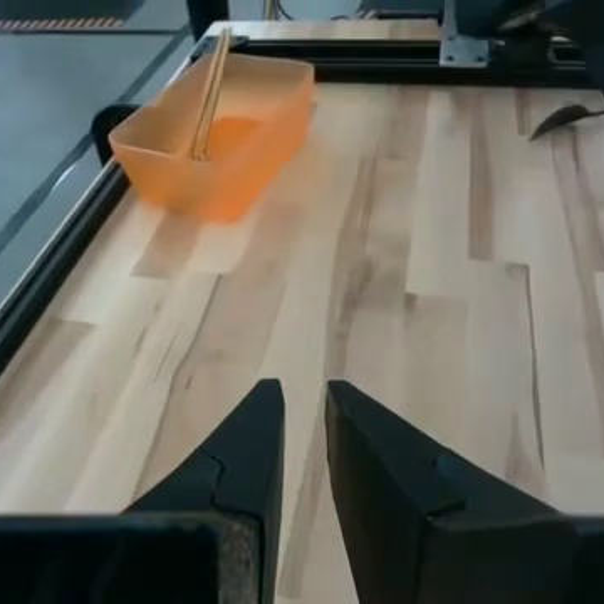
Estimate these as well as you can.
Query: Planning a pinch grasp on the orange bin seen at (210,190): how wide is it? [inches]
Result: 8.1 inches
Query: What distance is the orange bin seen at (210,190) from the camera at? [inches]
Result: 17.8 inches
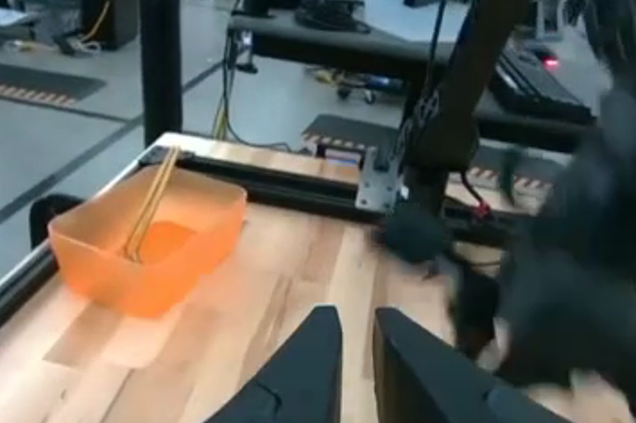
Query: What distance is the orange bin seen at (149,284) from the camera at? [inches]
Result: 20.3 inches
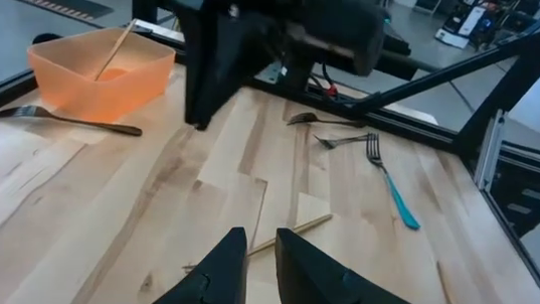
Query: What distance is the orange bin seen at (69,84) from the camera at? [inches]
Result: 16.3 inches
